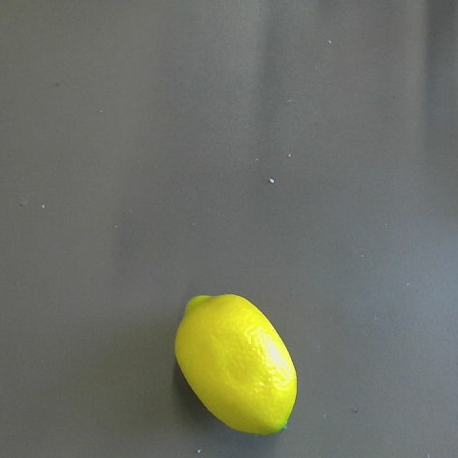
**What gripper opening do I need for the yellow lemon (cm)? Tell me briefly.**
It's about 5.9 centimetres across.

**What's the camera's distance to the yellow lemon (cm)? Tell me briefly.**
24.4 centimetres or so.

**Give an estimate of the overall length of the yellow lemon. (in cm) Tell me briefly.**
9.3 centimetres end to end.

